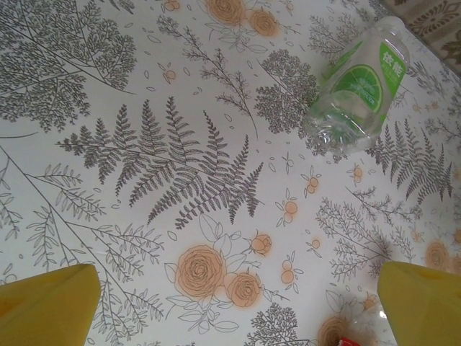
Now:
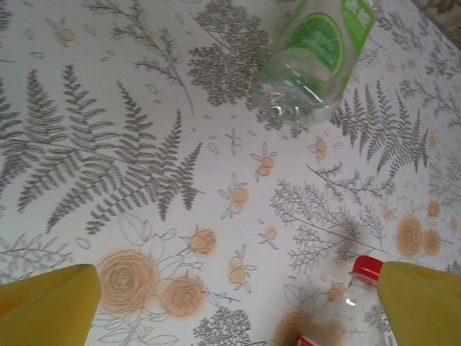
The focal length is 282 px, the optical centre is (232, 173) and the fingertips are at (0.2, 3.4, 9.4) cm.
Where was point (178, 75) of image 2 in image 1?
[248, 107]
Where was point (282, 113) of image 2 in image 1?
[327, 142]
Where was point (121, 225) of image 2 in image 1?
[200, 224]
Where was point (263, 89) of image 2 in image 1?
[313, 121]
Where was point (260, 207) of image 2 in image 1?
[307, 220]
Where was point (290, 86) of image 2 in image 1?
[338, 120]
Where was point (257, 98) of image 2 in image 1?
[307, 129]
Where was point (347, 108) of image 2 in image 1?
[379, 141]
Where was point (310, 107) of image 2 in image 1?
[354, 138]
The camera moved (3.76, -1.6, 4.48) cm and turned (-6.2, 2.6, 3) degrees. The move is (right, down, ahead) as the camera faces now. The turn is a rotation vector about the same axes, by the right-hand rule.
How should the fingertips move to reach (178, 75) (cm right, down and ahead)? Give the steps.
In image 1: (248, 107)
Lens distortion: small
With the camera's turn undone = (248, 107) rotated by (6.2, -2.6, -3) degrees = (231, 74)
Disparity in x = 231 − 178 = 53 px
Pixels from centre = 231 − 232 = -1 px
Depth = (focal length × move right − pixels from centre × move ahead) / disparity = (282 × 3.76 − (-1) × 4.48) / 53 = (1060.32 − (-4.48)) / 53 = 1064.8 / 53 = 20.1 cm
Right of the camera = (x − centre x) × depth / focal length = (178 − 232) × 20.1 / 282 = -3.8 cm
Down from the camera = (y − centre y) × depth / focal length = (75 − 173) × 20.1 / 282 = -7.0 cm
From the fingertips = (right, down, depth) − fingertips = (-3.8, -7.0, 20.1) − (0.2, 3.4, 9.4) = (-4.0, -10.4, 10.7) cm
Would the fingertips close on that exact spot? no
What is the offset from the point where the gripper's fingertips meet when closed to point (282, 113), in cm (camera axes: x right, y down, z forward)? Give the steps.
In image 1: (327, 142)
Lens distortion: small
With the camera's turn undone = (327, 142) rotated by (6.2, -2.6, -3) degrees = (312, 107)
Disparity in x = 312 − 282 = 30 px
Pixels from centre = 312 − 232 = 80 px
Depth = (focal length × move right − pixels from centre × move ahead) / disparity = (282 × 3.76 − 80 × 4.48) / 30 = (1060.32 − 358.4) / 30 = 701.92 / 30 = 23.4 cm
Right of the camera = (x − centre x) × depth / focal length = (282 − 232) × 23.4 / 282 = 4.1 cm
Down from the camera = (y − centre y) × depth / focal length = (113 − 173) × 23.4 / 282 = -5.0 cm
From the fingertips = (right, down, depth) − fingertips = (4.1, -5.0, 23.4) − (0.2, 3.4, 9.4) = (3.9, -8.4, 14.0) cm
Would the fingertips close on that exact spot? no
